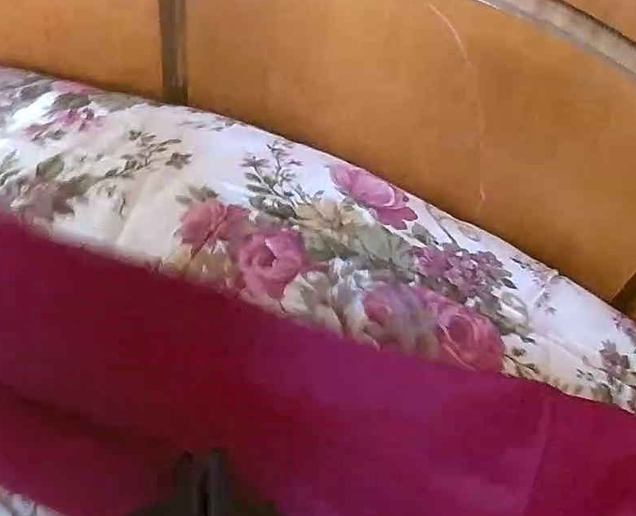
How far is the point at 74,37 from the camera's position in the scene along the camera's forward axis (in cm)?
41.7

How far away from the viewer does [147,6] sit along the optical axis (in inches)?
14.90

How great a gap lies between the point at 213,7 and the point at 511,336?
0.321 m

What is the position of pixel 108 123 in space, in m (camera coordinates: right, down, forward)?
(-0.135, -0.095, 0.307)

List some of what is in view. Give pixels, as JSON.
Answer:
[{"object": "crimson cloth", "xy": [115, 319]}]

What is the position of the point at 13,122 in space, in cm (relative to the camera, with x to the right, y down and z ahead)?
(-20.8, -10.7, 29.9)

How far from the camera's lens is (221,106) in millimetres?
422

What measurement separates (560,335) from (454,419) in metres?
0.108

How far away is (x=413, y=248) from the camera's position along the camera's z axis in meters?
0.272

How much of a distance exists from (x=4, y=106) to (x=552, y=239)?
0.435 meters

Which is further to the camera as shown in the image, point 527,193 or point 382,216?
point 527,193

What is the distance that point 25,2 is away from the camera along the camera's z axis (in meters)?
0.401

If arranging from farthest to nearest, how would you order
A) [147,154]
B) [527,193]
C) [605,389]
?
1. [527,193]
2. [147,154]
3. [605,389]

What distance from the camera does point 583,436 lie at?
0.636 ft

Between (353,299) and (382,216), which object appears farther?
(382,216)

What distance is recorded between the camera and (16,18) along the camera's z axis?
41.7 centimetres

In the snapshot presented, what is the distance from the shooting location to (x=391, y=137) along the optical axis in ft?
1.255

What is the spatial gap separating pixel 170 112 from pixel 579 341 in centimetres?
29.8
